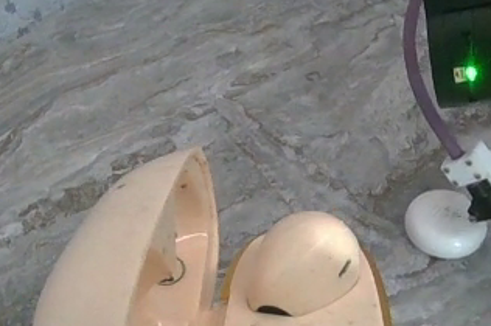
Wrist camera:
To fit around the earbud, the fingers should spread 1.4 cm.
From the look of it, the lid is 5.8 cm from the camera.
The 3D distance between the earbud at (x=305, y=269) and the lid at (x=125, y=303) comes to 2.9 cm.
From the look of it, the earbud is 8.0 cm from the camera.
